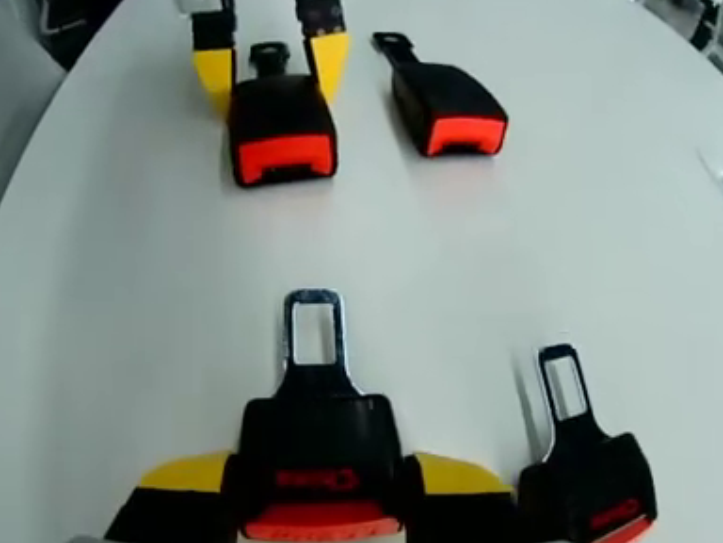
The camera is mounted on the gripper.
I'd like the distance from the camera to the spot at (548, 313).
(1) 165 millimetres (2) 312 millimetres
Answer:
1
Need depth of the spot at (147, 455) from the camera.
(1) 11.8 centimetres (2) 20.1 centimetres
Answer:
1
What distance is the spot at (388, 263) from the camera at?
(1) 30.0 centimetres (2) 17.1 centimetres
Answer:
2
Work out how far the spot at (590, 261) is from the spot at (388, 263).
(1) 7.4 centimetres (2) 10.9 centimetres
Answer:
2
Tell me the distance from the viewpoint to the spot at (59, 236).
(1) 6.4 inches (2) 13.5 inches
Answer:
1
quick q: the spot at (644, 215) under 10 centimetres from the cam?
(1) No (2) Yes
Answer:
1
